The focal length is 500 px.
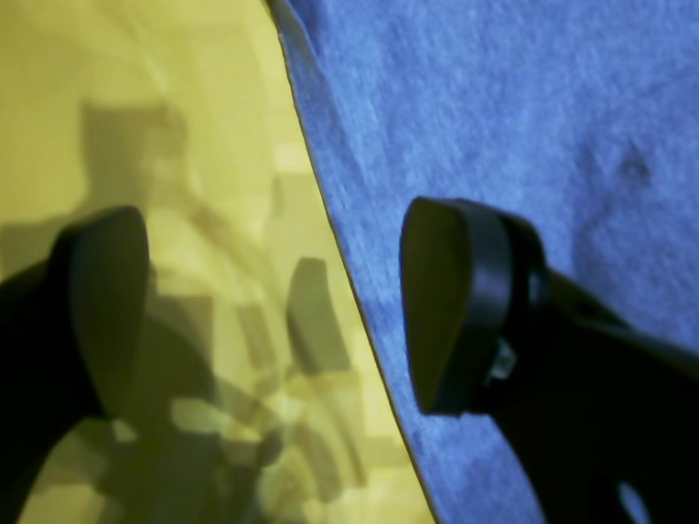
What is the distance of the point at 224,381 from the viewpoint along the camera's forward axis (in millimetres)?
200

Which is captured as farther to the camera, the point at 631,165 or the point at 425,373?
the point at 631,165

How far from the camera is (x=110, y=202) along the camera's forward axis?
194 mm

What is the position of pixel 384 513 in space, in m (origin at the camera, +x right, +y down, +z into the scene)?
(0.014, 0.105, 0.206)

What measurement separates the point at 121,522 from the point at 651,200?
0.254 m

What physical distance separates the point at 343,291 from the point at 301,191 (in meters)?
0.045

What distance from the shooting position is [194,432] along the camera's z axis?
0.198 metres

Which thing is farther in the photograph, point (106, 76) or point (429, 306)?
point (106, 76)

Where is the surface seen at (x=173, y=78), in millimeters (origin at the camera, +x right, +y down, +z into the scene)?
(-72, -75, 198)

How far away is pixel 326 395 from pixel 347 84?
0.127 meters

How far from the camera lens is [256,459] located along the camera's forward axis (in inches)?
7.91

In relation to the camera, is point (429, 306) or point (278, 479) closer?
point (429, 306)

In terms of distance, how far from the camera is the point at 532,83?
0.213 meters

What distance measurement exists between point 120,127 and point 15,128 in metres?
0.044

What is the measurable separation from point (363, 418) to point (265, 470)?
0.046 m

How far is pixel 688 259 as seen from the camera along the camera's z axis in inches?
8.60

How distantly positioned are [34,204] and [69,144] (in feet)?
0.094

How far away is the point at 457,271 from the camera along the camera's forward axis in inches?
3.20

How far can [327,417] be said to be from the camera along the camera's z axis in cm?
20.5

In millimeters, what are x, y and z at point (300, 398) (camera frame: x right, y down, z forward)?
(-21, 57, 204)

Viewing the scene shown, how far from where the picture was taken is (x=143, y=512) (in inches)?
7.66
